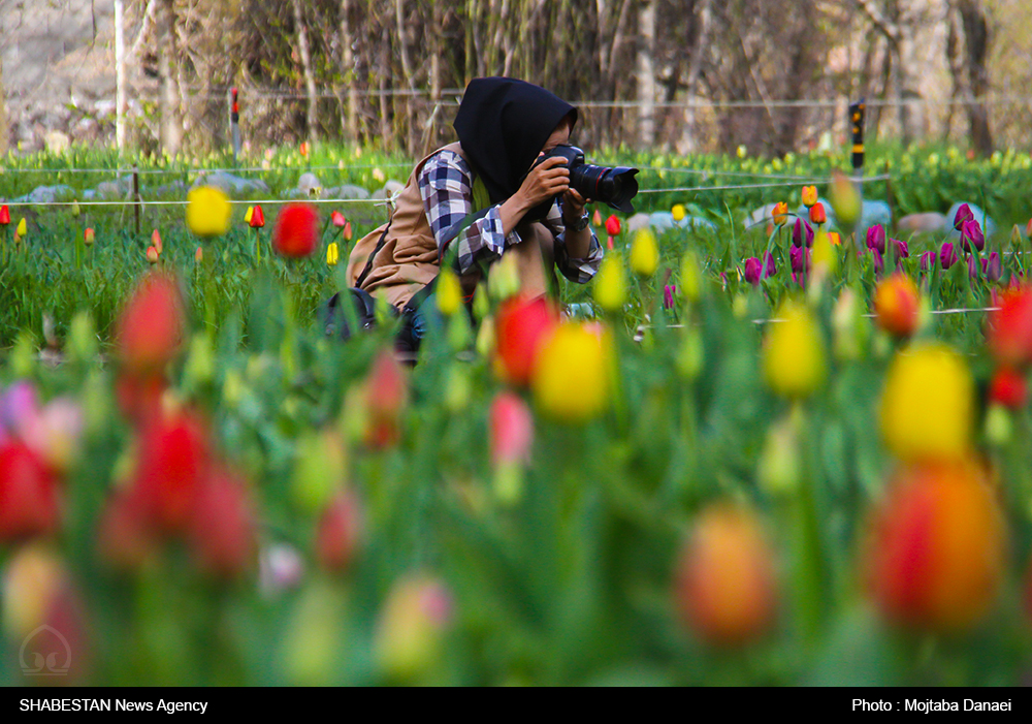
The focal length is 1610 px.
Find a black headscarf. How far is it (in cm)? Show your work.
Position in the image: (507, 129)
Edges: (491, 201), (525, 82)
Span in pixels = sqrt((525 - 491)^2 + (201 - 82)^2) = 124 px
Real span: about 25.2 cm
Depth = focal length * real span / span in pixels = 1610 * 25.2 / 124 = 327.2 cm
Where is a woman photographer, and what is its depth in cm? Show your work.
Position in the image: (490, 197)
Edges: (379, 296), (575, 121)
Span in pixels = sqrt((575 - 379)^2 + (296 - 121)^2) = 263 px
Real span: about 53.6 cm
Depth = focal length * real span / span in pixels = 1610 * 53.6 / 263 = 328.1 cm
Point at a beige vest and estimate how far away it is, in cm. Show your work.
Position in the image: (421, 251)
Edges: (351, 251), (551, 253)
Span in pixels = sqrt((551 - 351)^2 + (253 - 251)^2) = 200 px
Real span: about 41.7 cm
Depth = focal length * real span / span in pixels = 1610 * 41.7 / 200 = 335.7 cm
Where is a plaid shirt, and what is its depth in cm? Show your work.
Position in the image: (488, 230)
Edges: (418, 181), (593, 274)
Span in pixels = sqrt((593 - 418)^2 + (274 - 181)^2) = 198 px
Real span: about 40.1 cm
Depth = focal length * real span / span in pixels = 1610 * 40.1 / 198 = 326.1 cm
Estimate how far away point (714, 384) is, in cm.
204.1
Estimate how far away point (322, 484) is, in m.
1.689
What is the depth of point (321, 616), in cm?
152.6
